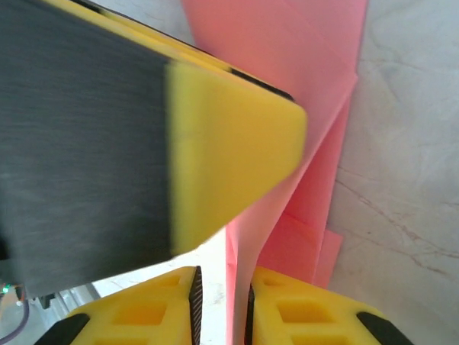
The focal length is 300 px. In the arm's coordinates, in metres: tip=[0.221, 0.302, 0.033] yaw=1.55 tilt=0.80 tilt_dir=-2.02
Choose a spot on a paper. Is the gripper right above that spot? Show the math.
Paper: pixel (291, 33)
Spot straight below the gripper: (261, 258)
Error right in the image ≈ 0.008 m
Error up in the image ≈ 0.075 m
Image right, in the arm's axes = (cos(yaw), sin(yaw)) = (cos(1.55), sin(1.55)) = (0.021, 1.000)
Image up, in the arm's axes = (-sin(yaw), cos(yaw)) = (-1.000, 0.021)
Move = error right * image right + error up * image up = 0.008 * (0.021, 1.000) + 0.075 * (-1.000, 0.021) = (-0.075, 0.010) m
New position = tip + move = (0.221, 0.302) + (-0.075, 0.010) = (0.146, 0.312) m
Length of the move = sqrt((-0.075)^2 + 0.010^2) = 0.076 m
Lined up (within 0.02 m)? 0.076 >= 0.02, so no
